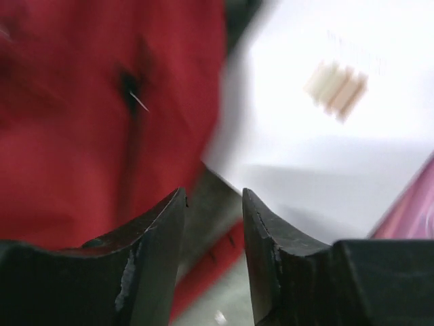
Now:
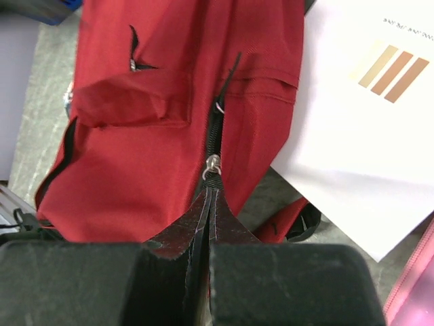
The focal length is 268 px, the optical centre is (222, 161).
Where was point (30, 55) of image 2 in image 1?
out of view
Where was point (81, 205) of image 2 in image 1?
out of view
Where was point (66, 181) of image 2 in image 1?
out of view
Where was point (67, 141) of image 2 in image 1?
out of view
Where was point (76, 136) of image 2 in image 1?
out of view
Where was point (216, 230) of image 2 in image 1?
on the gripper
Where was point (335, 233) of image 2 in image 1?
hidden
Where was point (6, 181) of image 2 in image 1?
out of view
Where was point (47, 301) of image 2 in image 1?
on the gripper
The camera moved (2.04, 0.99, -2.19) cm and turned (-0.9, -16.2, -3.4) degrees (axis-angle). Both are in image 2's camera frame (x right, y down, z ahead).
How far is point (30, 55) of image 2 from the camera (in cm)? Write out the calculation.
In image 1: out of view, so can't triangulate
Depth ≈ 65.3 cm
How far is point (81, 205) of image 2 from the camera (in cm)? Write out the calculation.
In image 1: out of view, so can't triangulate
Depth ≈ 28.5 cm
